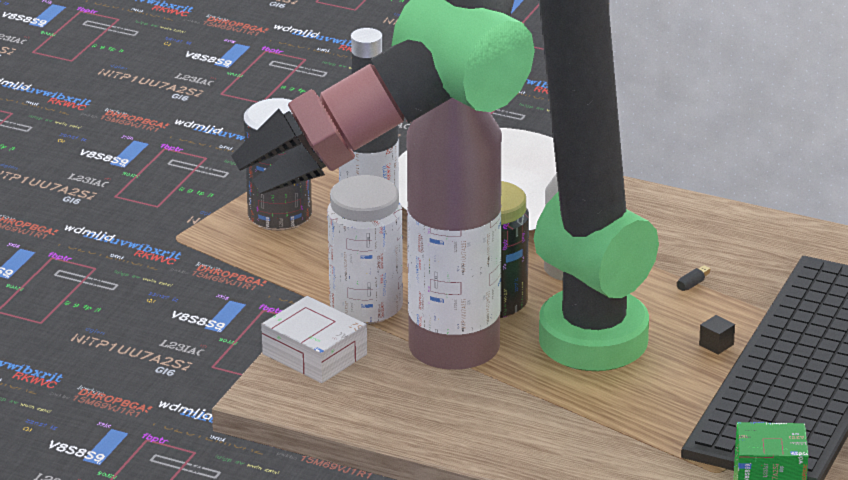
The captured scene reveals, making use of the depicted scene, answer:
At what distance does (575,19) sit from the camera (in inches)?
108.59

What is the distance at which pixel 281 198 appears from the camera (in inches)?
124.34

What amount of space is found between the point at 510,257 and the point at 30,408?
150.8cm

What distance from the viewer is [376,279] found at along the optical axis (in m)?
3.004

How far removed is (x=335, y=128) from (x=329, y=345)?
0.452 metres

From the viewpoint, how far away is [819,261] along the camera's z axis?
3.099 m

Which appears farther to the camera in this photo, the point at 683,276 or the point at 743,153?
the point at 743,153

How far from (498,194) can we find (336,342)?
8.31 inches

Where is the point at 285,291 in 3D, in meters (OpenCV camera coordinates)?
(-0.204, 0.076, 4.607)

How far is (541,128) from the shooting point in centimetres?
501.2

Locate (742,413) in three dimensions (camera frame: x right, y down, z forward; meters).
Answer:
(0.293, 0.160, 2.877)

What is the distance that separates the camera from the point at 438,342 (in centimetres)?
295.6

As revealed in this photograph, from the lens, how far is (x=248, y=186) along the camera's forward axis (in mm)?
3174

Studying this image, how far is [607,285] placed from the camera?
2911mm

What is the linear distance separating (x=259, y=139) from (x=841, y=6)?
1921 mm

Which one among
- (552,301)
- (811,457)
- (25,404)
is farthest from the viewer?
(25,404)

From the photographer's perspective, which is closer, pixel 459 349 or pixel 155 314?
pixel 459 349

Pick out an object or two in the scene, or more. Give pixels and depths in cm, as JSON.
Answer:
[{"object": "box", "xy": [314, 339], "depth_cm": 295.1}, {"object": "block", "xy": [717, 334], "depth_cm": 297.7}]
